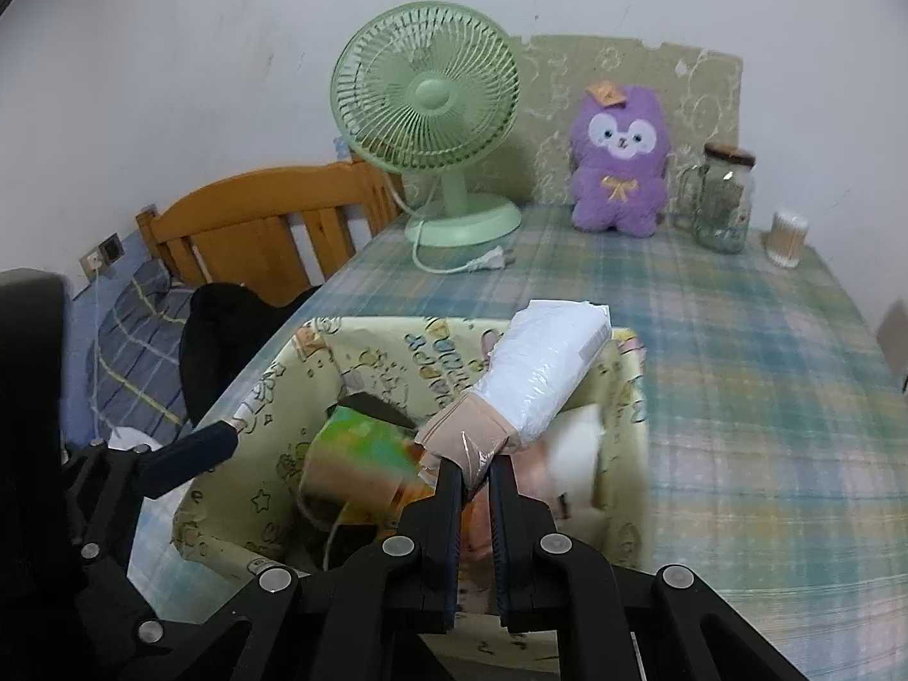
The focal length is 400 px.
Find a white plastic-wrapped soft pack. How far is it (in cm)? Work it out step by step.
Pixel: (552, 342)
Edge pixels: (503, 336), (577, 385)
Span in the image = √((577 - 503)² + (385 - 336)²) = 89 px
Actual span ≈ 3.4 cm
Distance = focal length · actual span / span in the image = 400 · 3.4 / 89 = 15.3 cm
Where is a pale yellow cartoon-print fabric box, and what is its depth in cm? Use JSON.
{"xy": [236, 519], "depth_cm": 16.4}
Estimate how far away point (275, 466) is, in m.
0.196
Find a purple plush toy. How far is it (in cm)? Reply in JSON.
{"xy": [620, 144], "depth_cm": 42.3}
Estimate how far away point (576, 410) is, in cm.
20.2
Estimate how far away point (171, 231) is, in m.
0.854
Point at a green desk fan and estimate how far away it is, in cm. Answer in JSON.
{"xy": [424, 86], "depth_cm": 33.0}
